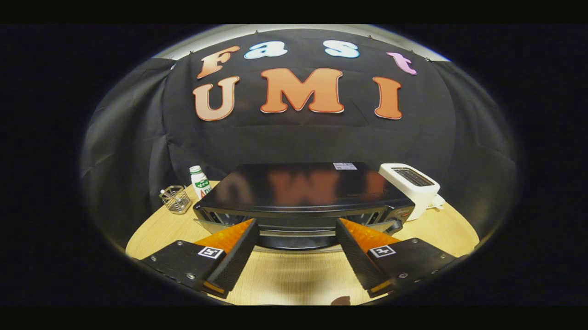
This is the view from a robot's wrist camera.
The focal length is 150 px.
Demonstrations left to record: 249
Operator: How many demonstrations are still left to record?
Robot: 249 demonstrations
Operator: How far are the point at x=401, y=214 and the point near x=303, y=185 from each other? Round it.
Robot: 18 centimeters
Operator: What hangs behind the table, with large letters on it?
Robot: A black cloth hangs behind the table with the letters on it.
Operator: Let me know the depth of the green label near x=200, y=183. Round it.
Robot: That's 39 centimeters.
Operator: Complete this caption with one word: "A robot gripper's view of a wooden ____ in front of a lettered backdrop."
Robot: Table
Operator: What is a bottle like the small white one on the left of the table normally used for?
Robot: Holding a drink
